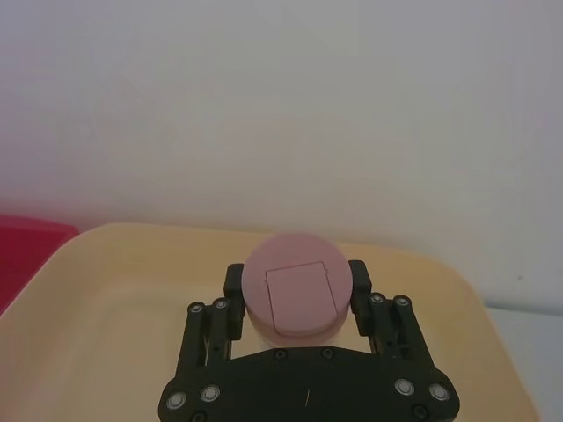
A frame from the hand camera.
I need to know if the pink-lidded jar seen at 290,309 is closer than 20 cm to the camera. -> Yes
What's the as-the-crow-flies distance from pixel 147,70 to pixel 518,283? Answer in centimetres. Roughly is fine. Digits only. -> 40
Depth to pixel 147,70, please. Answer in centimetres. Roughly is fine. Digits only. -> 26
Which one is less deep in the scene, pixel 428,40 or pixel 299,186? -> pixel 428,40
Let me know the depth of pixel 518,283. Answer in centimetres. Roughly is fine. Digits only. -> 35
